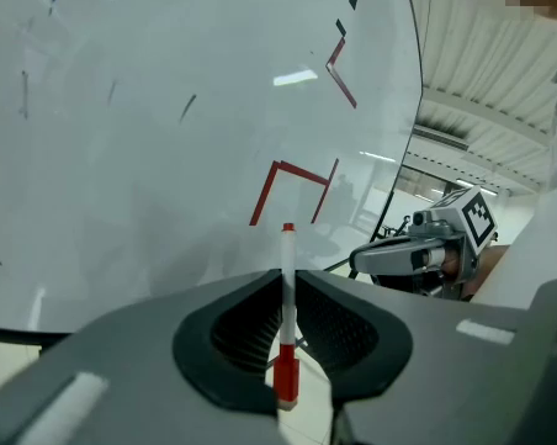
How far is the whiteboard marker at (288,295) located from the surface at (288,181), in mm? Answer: 151 mm
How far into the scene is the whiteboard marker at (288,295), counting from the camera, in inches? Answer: 4.7 in
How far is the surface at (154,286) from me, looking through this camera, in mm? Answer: 166 mm
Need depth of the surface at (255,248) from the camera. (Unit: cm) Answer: 24.9 cm
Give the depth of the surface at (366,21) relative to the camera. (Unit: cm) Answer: 17.5 cm
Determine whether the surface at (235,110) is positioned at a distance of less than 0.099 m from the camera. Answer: no
